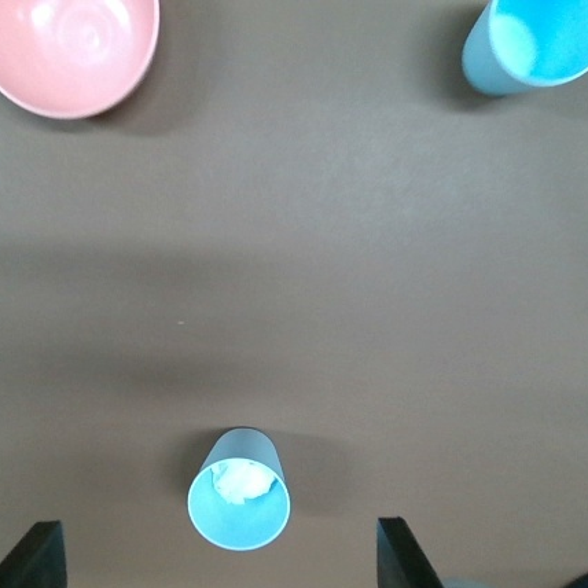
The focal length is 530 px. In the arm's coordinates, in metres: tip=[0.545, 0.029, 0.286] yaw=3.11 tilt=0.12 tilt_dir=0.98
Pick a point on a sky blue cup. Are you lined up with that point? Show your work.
Sky blue cup: at (526, 44)
Spot straight below the gripper: (262, 329)
Offset right in the image ≈ 0.194 m
Offset up in the image ≈ 0.214 m
Image right, in the arm's axes = (cos(yaw), sin(yaw)) = (cos(3.11), sin(3.11)) = (-1.000, 0.032)
Image up, in the arm's axes = (-sin(yaw), cos(yaw)) = (-0.032, -1.000)
Move = offset right × image right + offset up × image up = 0.194 × (-1.000, 0.032) + 0.214 × (-0.032, -1.000) = (-0.201, -0.208) m
Target = tip + move = (0.545, 0.029) + (-0.201, -0.208) = (0.344, -0.179) m
Distance to move = √((-0.201)² + (-0.208)²) = 0.289 m
Lined up (within 0.02 m)? 0.289 ≥ 0.02, so no
